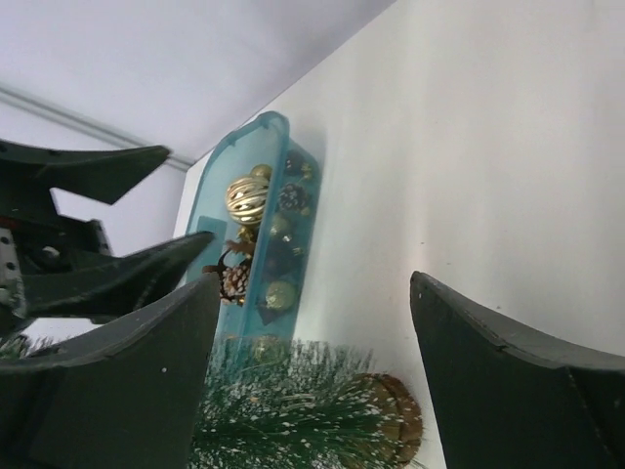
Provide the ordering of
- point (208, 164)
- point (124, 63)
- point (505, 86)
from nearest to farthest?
1. point (505, 86)
2. point (208, 164)
3. point (124, 63)

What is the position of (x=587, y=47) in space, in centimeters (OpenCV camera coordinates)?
(20.4, -14.3, 28.5)

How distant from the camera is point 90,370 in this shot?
0.065 meters

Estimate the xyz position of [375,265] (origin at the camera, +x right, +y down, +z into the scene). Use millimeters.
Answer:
(60, 29, 392)

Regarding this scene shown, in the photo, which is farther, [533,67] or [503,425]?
[533,67]

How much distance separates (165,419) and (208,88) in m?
0.729

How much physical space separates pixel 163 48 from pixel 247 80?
0.147 meters

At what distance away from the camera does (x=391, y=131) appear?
429 millimetres

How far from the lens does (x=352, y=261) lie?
16.56 inches

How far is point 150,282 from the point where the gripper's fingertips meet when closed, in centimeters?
17.1

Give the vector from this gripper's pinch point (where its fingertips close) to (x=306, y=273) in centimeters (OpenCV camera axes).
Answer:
(-1.2, 2.8, 32.9)

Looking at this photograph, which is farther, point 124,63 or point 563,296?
point 124,63

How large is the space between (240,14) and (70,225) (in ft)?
1.374

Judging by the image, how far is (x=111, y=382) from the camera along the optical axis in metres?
0.072

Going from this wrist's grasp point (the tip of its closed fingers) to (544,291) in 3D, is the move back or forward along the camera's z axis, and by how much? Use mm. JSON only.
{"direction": "forward", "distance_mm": 113}

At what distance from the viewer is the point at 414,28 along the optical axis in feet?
1.466

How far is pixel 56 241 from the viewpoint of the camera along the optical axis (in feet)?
0.901

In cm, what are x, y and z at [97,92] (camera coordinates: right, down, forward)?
(-44.6, -29.3, 76.6)

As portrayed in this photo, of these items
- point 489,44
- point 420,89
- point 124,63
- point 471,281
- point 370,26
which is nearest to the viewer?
point 471,281

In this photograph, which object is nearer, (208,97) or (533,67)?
(533,67)

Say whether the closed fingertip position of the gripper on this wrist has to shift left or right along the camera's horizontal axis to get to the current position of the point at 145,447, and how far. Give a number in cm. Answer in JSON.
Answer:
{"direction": "left", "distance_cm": 3.8}

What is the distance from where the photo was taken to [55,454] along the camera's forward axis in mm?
61

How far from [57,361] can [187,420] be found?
58 mm

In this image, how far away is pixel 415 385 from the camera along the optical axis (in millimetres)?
318

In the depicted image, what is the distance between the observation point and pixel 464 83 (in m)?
0.368

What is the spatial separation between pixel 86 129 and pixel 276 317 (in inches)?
28.68

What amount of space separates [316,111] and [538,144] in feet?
1.126
